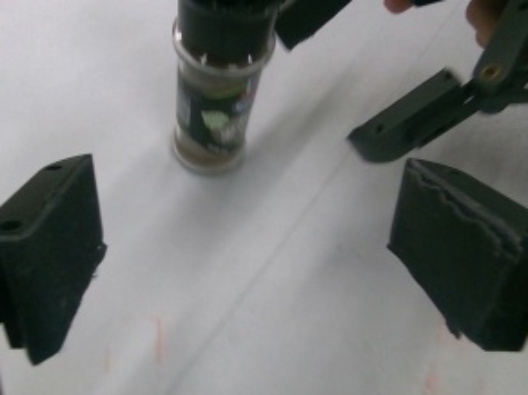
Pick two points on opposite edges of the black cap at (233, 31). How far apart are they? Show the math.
True size ≈ 3.5 cm
Opposite edges: (180, 31), (273, 31)
Size in the image = 273 - 180 = 93 px
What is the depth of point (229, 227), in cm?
20.7
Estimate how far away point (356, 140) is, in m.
0.156
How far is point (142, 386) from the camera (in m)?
0.168
